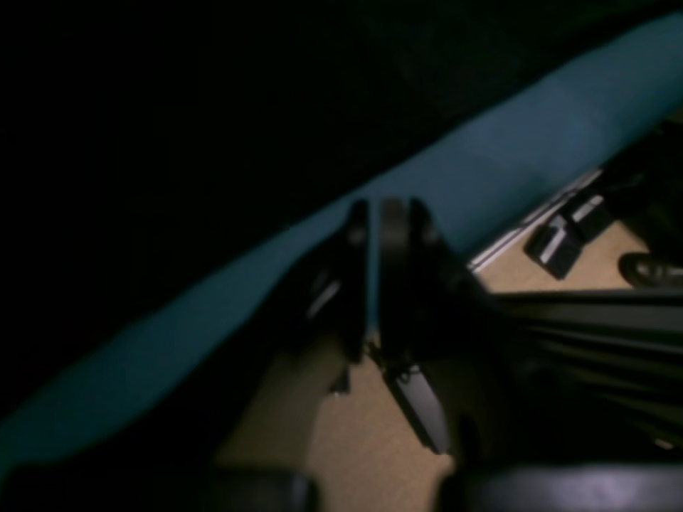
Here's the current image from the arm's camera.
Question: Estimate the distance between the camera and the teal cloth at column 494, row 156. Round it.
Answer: 0.17 m

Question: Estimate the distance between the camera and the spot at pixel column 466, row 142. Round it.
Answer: 0.17 m

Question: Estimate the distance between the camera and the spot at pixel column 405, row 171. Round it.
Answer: 0.17 m

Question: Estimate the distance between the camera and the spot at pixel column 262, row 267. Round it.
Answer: 0.17 m

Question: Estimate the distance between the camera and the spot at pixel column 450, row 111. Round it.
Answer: 0.18 m

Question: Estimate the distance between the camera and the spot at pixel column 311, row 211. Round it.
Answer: 0.17 m

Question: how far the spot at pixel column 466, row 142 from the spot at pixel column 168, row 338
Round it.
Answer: 0.15 m

